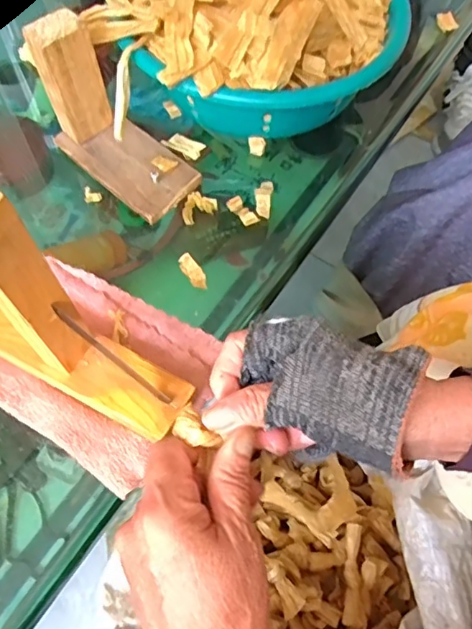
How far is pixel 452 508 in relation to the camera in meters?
0.419

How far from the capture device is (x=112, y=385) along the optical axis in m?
0.380

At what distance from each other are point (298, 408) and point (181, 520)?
0.251ft

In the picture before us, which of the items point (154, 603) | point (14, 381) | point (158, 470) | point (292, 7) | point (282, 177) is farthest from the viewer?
point (282, 177)

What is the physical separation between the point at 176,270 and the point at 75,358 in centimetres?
43.1

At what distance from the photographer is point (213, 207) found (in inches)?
18.82

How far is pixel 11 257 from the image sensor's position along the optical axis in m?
0.280

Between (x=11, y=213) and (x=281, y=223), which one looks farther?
(x=281, y=223)

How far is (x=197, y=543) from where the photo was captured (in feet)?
0.754

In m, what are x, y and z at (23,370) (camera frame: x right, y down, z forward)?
(-0.157, 0.043, 0.404)

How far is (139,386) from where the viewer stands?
0.378 meters

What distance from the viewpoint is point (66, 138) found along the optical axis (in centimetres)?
51.2

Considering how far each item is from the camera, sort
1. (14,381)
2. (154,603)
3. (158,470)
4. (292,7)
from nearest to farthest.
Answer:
(154,603)
(158,470)
(14,381)
(292,7)

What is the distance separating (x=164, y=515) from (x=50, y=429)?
0.172 meters

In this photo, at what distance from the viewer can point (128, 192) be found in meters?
0.486

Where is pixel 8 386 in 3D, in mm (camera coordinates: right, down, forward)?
(-165, 54, 397)

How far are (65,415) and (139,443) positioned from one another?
56 millimetres

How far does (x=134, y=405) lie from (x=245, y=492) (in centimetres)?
13.8

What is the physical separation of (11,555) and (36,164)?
489 mm

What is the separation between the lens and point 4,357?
1.329 ft

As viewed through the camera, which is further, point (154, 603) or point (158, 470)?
point (158, 470)

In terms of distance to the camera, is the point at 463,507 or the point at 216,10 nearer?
the point at 463,507

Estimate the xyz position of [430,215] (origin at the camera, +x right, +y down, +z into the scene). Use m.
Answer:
(0.254, -0.127, 0.696)
